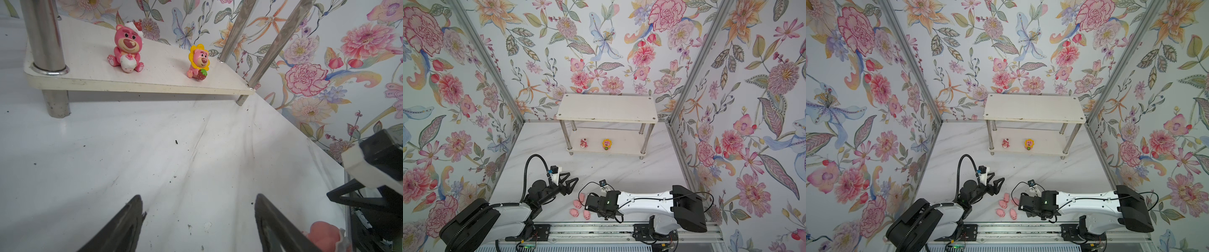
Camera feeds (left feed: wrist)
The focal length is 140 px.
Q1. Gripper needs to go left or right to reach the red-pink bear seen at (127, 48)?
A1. Left.

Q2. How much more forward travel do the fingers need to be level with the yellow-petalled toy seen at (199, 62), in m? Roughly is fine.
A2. About 0.25 meters.

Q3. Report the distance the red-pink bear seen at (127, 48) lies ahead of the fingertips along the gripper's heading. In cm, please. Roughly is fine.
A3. About 17 centimeters.

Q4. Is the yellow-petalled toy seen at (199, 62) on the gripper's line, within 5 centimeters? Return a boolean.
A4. False

